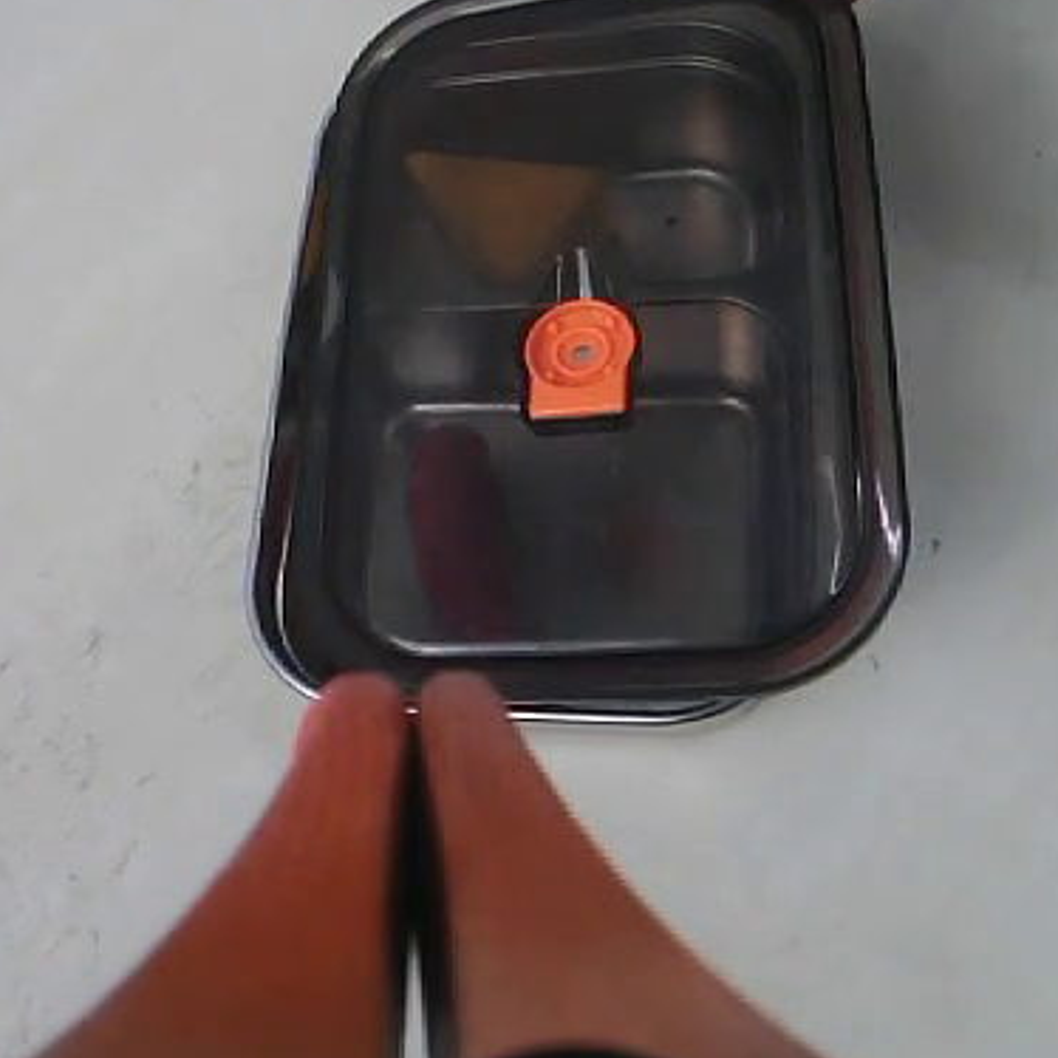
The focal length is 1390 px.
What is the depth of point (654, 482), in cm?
42.3
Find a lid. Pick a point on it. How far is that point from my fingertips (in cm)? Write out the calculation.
Where the fingertips would meet: pixel (414, 786), depth ≈ 12.0 cm
Lid: pixel (584, 456), depth ≈ 43.3 cm
Forward = object depth − fingertip depth = 43.3 − 12.0 = 31.3 cm
Right of the fingertips ≈ 5.7 cm
Down from the fingertips ≈ -1.9 cm
Distance = √(forward² + right² + down²) = √(31.3² + 5.7² + (-1.9)²) = 31.9 cm
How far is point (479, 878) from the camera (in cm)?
8.4
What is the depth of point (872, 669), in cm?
39.1
